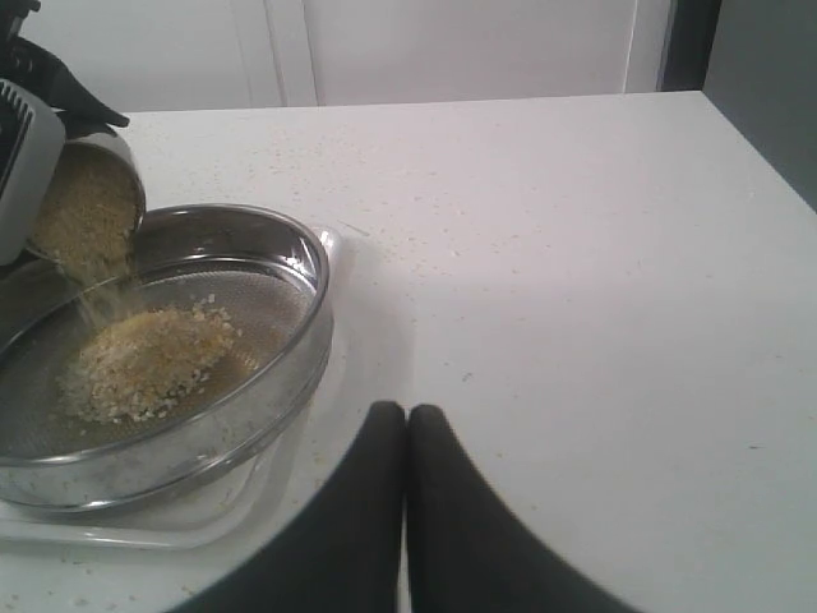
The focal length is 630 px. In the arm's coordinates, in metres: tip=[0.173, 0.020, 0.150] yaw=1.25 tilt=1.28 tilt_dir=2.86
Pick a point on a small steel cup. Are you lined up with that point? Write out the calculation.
Small steel cup: at (89, 192)
Spot straight below the gripper: below the image
Gap right in the image ≈ -0.169 m
Gap up in the image ≈ 0.213 m
Image right, in the arm's axes = (cos(yaw), sin(yaw)) = (cos(1.25), sin(1.25)) = (0.315, 0.949)
Image up, in the arm's axes = (-sin(yaw), cos(yaw)) = (-0.949, 0.315)
Move = gap right * image right + gap up * image up = -0.169 * (0.315, 0.949) + 0.213 * (-0.949, 0.315) = (-0.255, -0.093) m
New position = tip + move = (0.173, 0.020) + (-0.255, -0.093) = (-0.082, -0.073) m
Distance to move = sqrt((-0.255)^2 + (-0.093)^2) = 0.271 m
Lined up (within 0.02 m)? 0.271 >= 0.02, so no
